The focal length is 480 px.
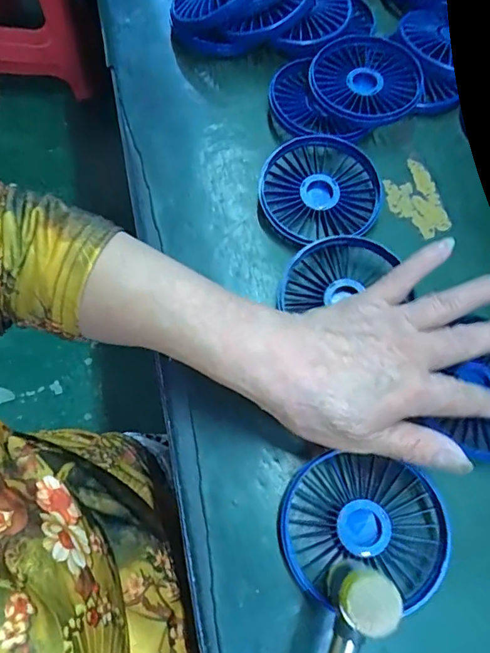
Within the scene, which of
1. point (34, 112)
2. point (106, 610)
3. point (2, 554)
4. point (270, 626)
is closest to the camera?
point (2, 554)

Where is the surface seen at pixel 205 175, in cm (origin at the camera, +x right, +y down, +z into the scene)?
(-3.1, -11.6, 37.3)

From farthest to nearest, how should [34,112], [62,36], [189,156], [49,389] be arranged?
[34,112]
[62,36]
[49,389]
[189,156]

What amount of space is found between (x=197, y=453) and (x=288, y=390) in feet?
0.275

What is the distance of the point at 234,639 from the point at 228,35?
1.434ft

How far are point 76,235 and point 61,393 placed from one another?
2.735ft

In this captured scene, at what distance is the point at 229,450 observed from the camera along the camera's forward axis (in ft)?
0.961

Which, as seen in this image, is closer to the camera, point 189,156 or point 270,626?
point 270,626

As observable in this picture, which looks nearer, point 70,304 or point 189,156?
point 70,304

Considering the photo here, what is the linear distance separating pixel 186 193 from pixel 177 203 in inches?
0.44

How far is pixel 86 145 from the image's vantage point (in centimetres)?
143.8

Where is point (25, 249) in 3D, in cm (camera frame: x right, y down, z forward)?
(-12.1, -4.3, 26.6)

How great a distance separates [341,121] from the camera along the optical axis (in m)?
0.390

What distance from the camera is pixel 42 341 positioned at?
1.053m

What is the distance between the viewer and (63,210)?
28.1 cm

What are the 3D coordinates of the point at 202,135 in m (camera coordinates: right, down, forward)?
(-0.034, -0.155, 0.395)

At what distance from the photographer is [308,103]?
39.8 centimetres

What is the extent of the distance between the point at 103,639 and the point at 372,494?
15.8 centimetres

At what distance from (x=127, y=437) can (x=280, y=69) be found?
36.3 centimetres

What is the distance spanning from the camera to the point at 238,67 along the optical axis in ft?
1.390

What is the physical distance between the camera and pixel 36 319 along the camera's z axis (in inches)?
11.31

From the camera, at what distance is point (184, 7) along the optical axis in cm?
42.5

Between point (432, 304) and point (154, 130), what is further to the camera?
point (154, 130)
